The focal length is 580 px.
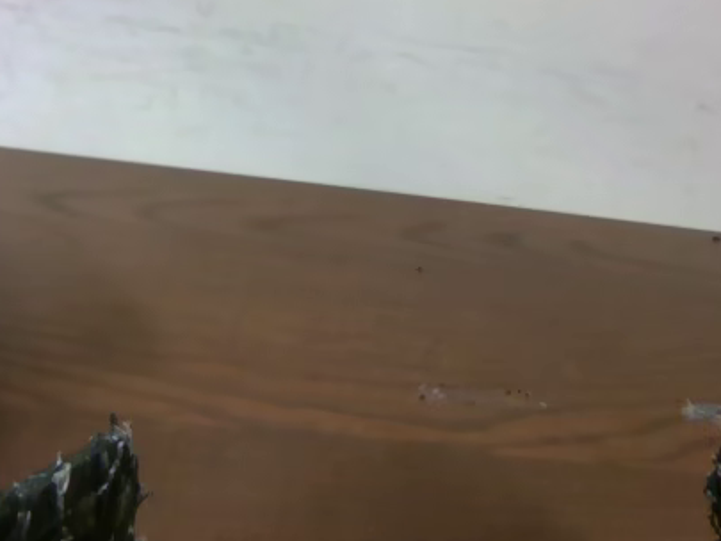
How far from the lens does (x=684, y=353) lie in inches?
16.02

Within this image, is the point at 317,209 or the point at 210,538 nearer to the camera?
the point at 210,538

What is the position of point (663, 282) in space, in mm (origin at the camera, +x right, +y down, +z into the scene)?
(272, 10, 495)

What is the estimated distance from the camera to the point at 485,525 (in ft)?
0.90

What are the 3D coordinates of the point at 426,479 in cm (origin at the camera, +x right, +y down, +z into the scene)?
(3.5, 10.8, 29.6)

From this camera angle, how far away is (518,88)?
0.54 meters

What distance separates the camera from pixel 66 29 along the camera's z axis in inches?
21.91

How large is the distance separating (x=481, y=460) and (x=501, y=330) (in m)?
0.13

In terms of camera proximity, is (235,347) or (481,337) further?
(481,337)

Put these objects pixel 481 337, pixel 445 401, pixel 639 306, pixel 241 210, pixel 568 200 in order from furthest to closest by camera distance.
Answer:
pixel 568 200 > pixel 241 210 > pixel 639 306 > pixel 481 337 > pixel 445 401

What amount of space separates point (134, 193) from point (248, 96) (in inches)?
5.52

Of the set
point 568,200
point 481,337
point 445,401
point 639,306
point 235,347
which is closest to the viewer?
point 445,401

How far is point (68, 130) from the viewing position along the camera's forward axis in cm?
60.6

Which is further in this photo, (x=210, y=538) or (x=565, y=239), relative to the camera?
(x=565, y=239)

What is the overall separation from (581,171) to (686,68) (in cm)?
13.4

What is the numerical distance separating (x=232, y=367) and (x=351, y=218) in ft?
0.75

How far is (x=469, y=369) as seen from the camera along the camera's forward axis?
373mm

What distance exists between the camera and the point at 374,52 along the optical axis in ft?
1.76

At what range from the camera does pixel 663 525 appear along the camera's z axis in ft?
0.91

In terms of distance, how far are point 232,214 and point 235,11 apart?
0.600 ft

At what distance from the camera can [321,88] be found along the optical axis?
0.56 m

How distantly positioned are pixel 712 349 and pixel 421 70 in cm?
35.0

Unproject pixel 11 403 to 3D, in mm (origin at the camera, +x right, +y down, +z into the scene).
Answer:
(-186, 71, 326)
